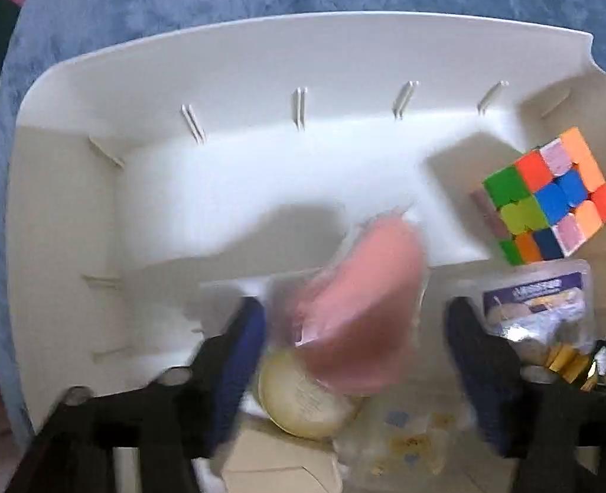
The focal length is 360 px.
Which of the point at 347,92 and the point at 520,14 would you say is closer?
the point at 347,92

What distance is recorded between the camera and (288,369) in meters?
0.19

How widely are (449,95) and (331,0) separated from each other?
116 millimetres

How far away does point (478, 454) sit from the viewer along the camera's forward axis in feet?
0.57

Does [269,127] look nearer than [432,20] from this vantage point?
No

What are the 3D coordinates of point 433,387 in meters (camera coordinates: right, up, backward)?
(0.069, -0.079, -0.182)

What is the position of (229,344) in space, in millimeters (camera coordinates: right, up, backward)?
(-20, -27, -95)

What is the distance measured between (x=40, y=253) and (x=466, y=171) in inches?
9.62

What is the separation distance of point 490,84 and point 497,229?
9.4 cm

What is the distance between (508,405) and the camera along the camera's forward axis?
0.215 ft

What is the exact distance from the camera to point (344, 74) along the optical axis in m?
0.17

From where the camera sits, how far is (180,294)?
0.20 meters

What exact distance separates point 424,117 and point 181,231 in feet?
0.54

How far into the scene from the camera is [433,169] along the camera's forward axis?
208 mm

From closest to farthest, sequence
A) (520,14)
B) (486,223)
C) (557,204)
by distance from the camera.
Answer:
(557,204) < (486,223) < (520,14)

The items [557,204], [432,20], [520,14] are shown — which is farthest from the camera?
[520,14]

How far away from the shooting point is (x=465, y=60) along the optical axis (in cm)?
16.9

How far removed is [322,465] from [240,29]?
0.21 metres

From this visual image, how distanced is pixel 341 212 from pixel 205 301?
0.09m

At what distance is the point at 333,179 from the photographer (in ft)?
0.68

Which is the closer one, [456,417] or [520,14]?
[456,417]

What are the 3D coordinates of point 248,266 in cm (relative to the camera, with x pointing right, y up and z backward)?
(-3.0, -1.1, -19.8)

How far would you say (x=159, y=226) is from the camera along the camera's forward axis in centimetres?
20.0
